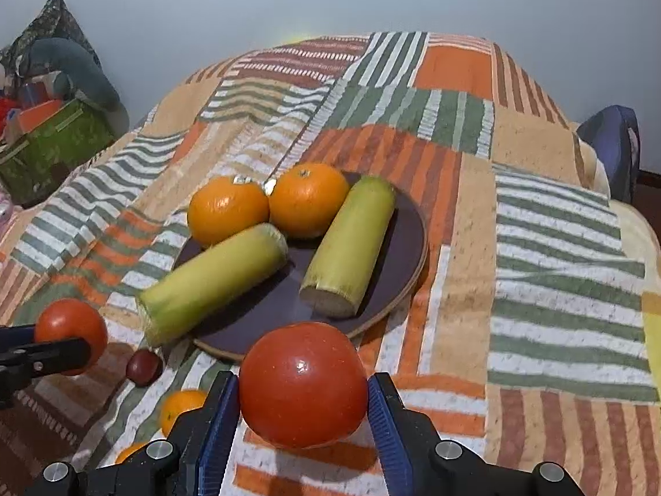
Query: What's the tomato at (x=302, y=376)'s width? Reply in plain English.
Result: The tomato at (x=302, y=376) is roughly 0.041 m across.
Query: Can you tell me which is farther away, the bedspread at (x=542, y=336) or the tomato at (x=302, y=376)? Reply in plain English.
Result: Of the bedspread and the tomato at (x=302, y=376), the one farther from the camera is the bedspread.
